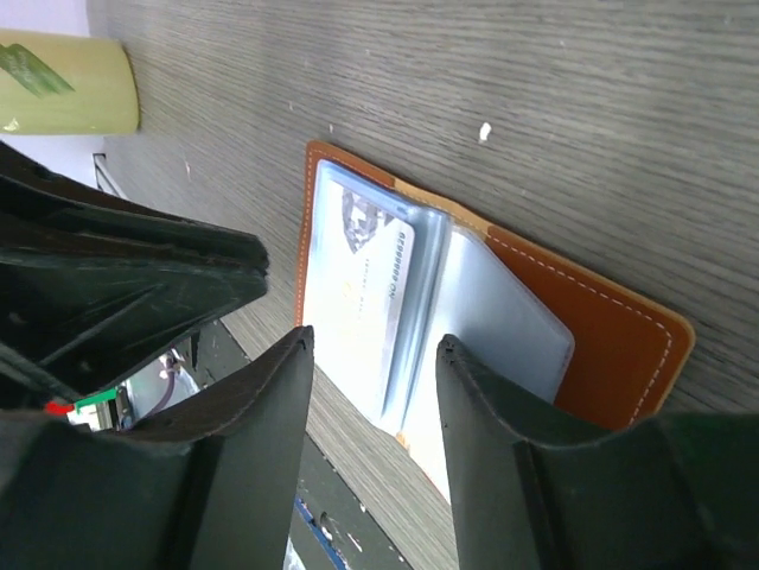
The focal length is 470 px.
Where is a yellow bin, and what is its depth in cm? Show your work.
Location: (64, 83)
Opposite edges: (69, 36), (69, 133)
Span in the image = 133 - 36 = 97 px
True span ~ 8.1 cm
Depth = focal length * true span / span in the image = 470 * 8.1 / 97 = 39.2 cm
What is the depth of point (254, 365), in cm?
10.9
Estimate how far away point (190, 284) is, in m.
0.17
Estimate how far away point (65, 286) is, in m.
0.15
